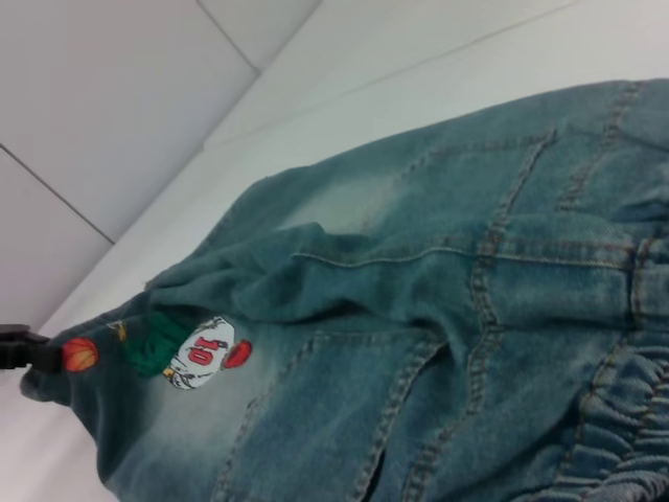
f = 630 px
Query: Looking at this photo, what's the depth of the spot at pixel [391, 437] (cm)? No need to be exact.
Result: 28 cm
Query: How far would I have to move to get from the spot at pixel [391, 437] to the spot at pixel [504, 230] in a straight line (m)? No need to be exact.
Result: 0.11 m
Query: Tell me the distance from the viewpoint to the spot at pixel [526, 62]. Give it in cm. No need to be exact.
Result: 49 cm
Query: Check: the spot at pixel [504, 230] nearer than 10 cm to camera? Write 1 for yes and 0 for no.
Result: 0
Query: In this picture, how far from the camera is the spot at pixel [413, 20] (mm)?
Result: 762 mm
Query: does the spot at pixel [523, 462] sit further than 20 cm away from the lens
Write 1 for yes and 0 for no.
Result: 1
